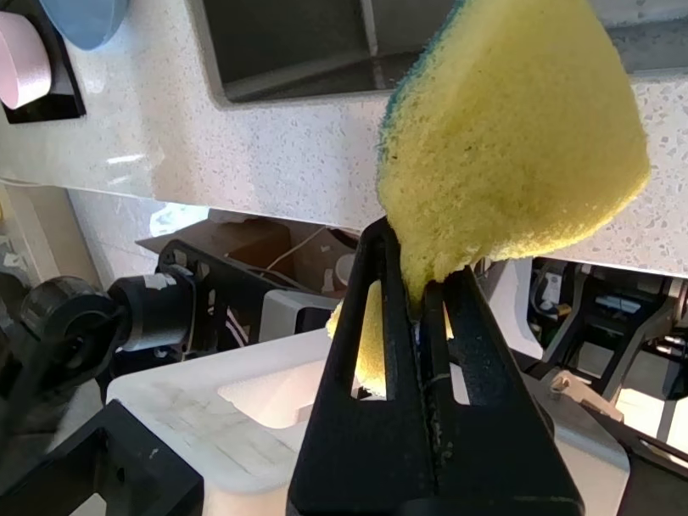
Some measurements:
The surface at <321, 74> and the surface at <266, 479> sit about 43 centimetres from each other.
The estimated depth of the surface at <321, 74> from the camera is 57 centimetres.
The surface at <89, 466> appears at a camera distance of 31 centimetres.
